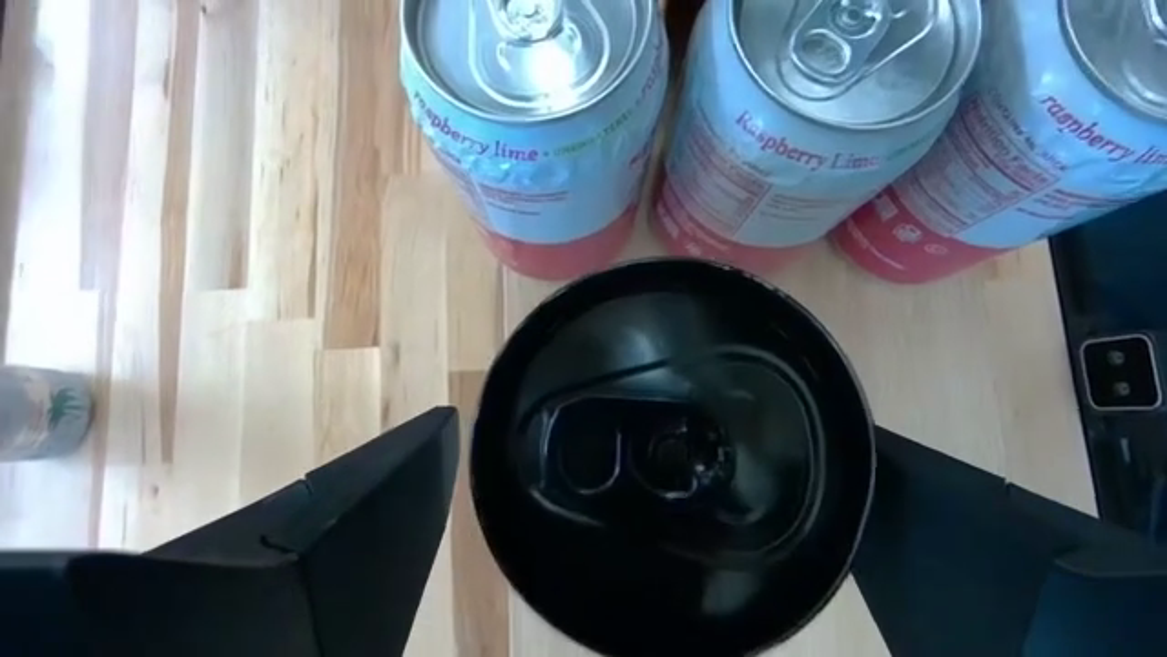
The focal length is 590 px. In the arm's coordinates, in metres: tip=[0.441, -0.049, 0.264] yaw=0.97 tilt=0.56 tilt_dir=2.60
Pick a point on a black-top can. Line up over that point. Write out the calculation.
Black-top can: pixel (673, 448)
Going straight down, the gripper lands at: (641, 435)
Gap right in the image ≈ 0.003 m
Gap up in the image ≈ -0.003 m
Image right, in the arm's axes = (cos(yaw), sin(yaw)) = (cos(0.97), sin(0.97)) = (0.565, 0.825)
Image up, in the arm's axes = (-sin(yaw), cos(yaw)) = (-0.825, 0.565)
Move = gap right * image right + gap up * image up = 0.003 * (0.565, 0.825) + (-0.003) * (-0.825, 0.565) = (0.004, 0.001) m
Goal = tip + move = (0.441, -0.049) + (0.004, 0.001) = (0.445, -0.048) m
Distance to move = sqrt(0.004^2 + 0.001^2) = 0.004 m
Lined up to begin with (within 0.02 m)? 0.004 < 0.02, so yes
